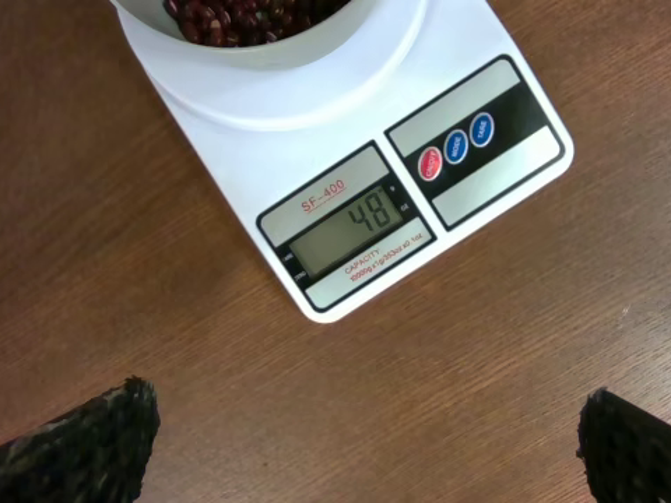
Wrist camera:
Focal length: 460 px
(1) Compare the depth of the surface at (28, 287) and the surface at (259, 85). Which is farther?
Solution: the surface at (28, 287)
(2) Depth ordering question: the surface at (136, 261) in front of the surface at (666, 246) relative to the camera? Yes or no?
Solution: no
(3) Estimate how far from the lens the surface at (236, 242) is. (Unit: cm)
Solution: about 24.1 cm
